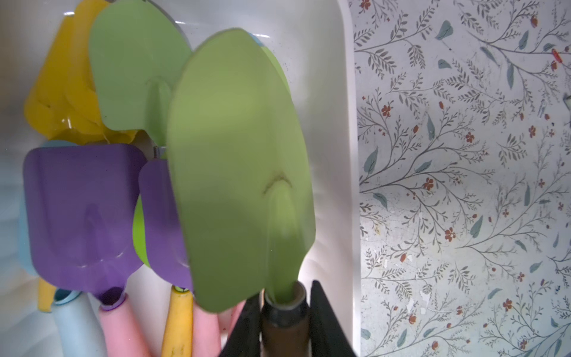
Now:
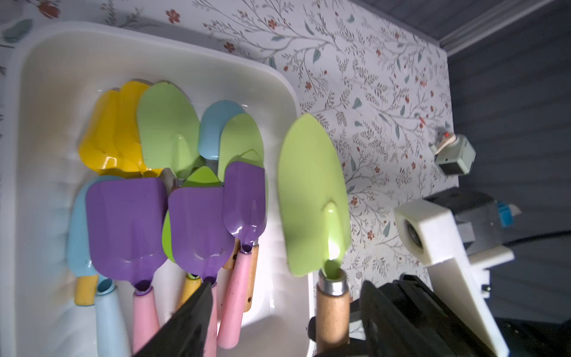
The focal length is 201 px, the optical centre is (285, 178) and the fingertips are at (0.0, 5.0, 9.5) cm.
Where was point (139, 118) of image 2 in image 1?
[91, 54]
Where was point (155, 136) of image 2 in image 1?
[118, 82]
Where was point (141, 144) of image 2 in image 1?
[97, 93]
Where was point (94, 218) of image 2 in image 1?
[33, 202]
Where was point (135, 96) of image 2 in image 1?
[90, 21]
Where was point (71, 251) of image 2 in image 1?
[21, 244]
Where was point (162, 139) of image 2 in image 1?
[130, 86]
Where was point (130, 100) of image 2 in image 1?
[84, 26]
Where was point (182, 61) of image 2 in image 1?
out of view
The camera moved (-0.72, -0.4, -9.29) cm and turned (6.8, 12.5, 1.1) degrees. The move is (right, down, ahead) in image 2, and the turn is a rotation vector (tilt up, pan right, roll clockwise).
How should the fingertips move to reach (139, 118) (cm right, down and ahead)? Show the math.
Same point in image 1: (91, 54)
Lens distortion: small
Without the rotation = (91, 54) rotated by (-6.8, -12.5, -1.1) degrees = (0, 60)
Shift in x = 0 - 139 = -139 px
Pixels from centre = 0 - 285 = -285 px
Depth = (focal length · move right - pixels from centre · move ahead) / shift = (201 · (-0.72) - (-285) · (-9.29)) / (-139) = (-144.72 - 2647.65) / (-139) = -2792.37 / (-139) = 20.1 cm
Right of the camera ≈ -14.7 cm
Down from the camera ≈ -5.6 cm
Offset = (right, down, depth) - fingertips = (-14.7, -5.6, 20.1) - (0.0, 5.0, 9.5) = (-14.7, -10.6, 10.6) cm
If I closed now, would that point be between the fingertips? no
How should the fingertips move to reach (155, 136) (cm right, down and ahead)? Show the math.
Same point in image 1: (118, 82)
Lens distortion: small
Without the rotation = (118, 82) rotated by (-6.8, -12.5, -1.1) degrees = (37, 95)
Shift in x = 37 - 155 = -118 px
Pixels from centre = 37 - 285 = -248 px
Depth = (focal length · move right - pixels from centre · move ahead) / shift = (201 · (-0.72) - (-248) · (-9.29)) / (-118) = (-144.72 - 2303.92) / (-118) = -2448.64 / (-118) = 20.8 cm
Right of the camera ≈ -13.5 cm
Down from the camera ≈ -4.0 cm
Offset = (right, down, depth) - fingertips = (-13.5, -4.0, 20.8) - (0.0, 5.0, 9.5) = (-13.5, -9.0, 11.3) cm
If I closed now, would that point be between the fingertips? no
